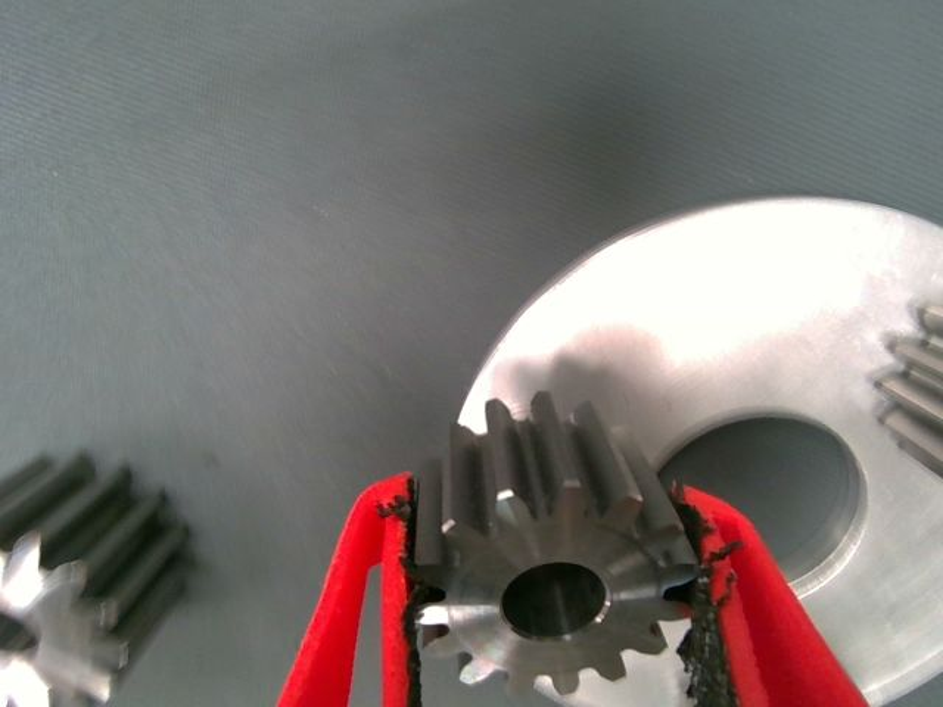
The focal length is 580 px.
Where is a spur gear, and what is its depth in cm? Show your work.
Position in the image: (551, 544)
Edges: (416, 539), (692, 547)
Size in pixels = sqrt((692 - 416)^2 + (547 - 539)^2) = 276 px
Real size ≈ 3.8 cm
Distance = focal length * real size / size in pixels = 580 * 3.8 / 276 = 8.0 cm
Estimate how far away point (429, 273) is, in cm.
12.0
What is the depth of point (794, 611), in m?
0.068
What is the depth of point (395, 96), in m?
0.110
